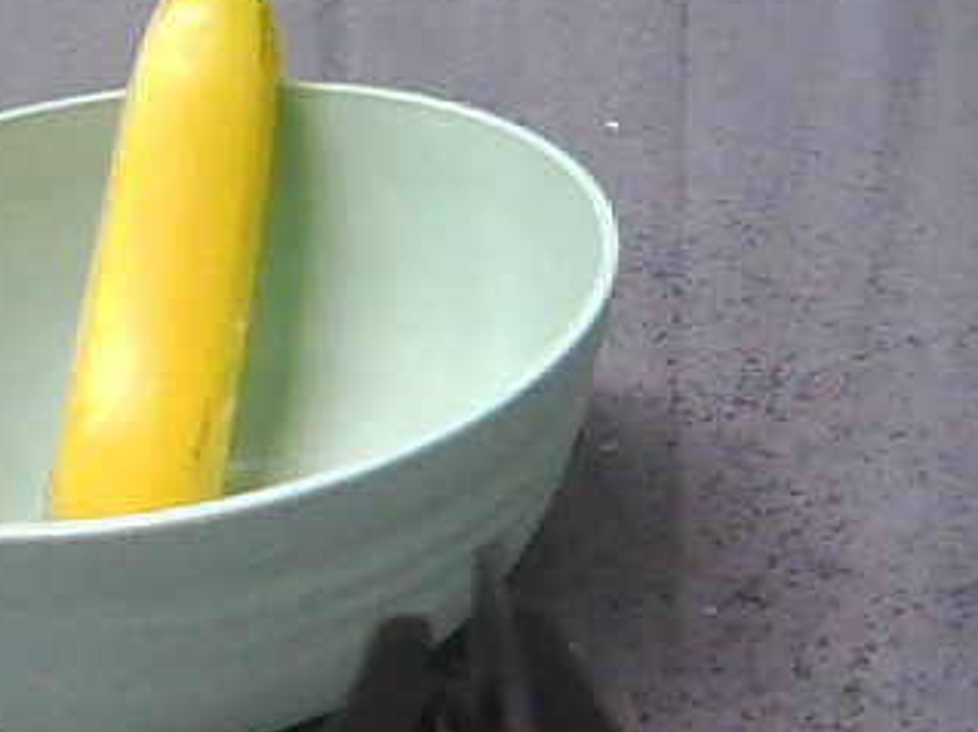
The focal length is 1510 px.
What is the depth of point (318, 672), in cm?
28.5
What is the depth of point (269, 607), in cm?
26.2
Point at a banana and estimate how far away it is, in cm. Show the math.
Pixel: (161, 330)
Edge pixels: (101, 229), (255, 255)
Apparent span = sqrt((255 - 101)**2 + (255 - 229)**2) = 156 px
Physical span ~ 3.7 cm
Depth = focal length * physical span / apparent span = 1510 * 3.7 / 156 = 35.8 cm
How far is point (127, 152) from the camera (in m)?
0.367
